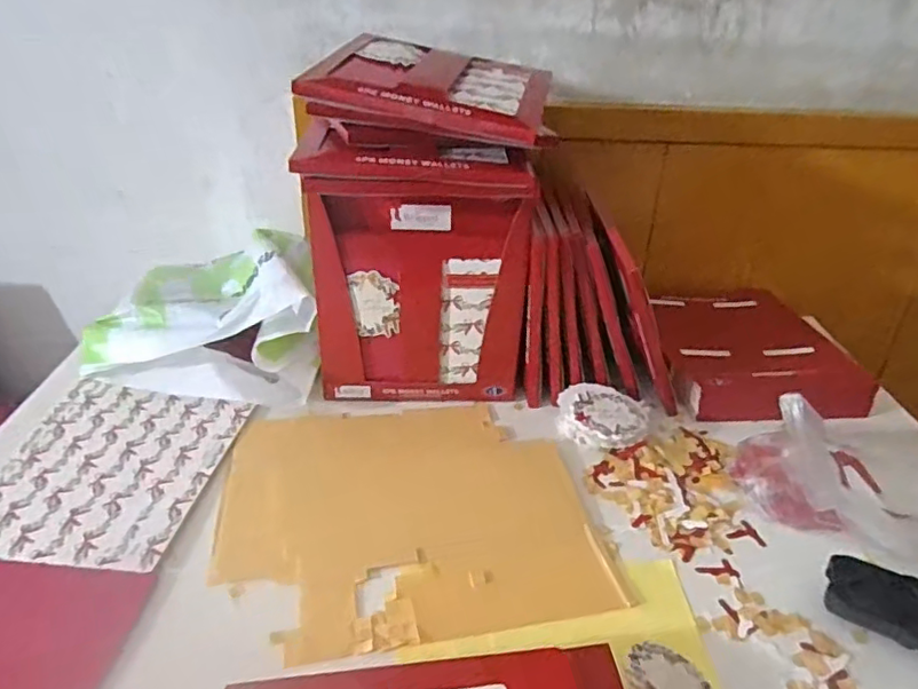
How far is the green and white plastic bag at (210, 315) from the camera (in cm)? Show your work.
Edges: (82, 332), (317, 331)
True size ≈ 25.8 cm
Size in the image = √((317 - 82)² + (332 - 331)²) = 235 px
Focal length ≈ 650 px
Distance from the camera = focal length · true size / size in the image = 650 · 25.8 / 235 = 71.4 cm
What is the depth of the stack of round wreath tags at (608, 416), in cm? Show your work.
Edges: (557, 404), (649, 426)
True size ≈ 9.4 cm
Size in the image = √((649 - 557)² + (426 - 404)²) = 95 px
Distance from the camera = focal length · true size / size in the image = 650 · 9.4 / 95 = 64.3 cm
